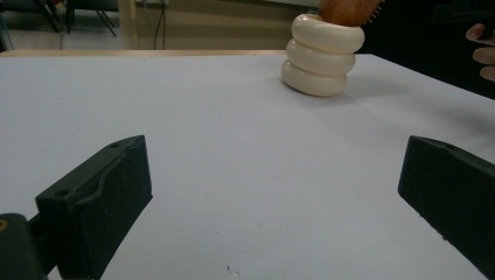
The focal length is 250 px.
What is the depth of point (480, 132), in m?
0.366
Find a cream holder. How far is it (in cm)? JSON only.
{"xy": [325, 43], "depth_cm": 33.6}
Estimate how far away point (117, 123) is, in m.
0.243
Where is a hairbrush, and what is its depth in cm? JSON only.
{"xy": [348, 13], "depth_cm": 34.4}
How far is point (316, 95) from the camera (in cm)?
37.6
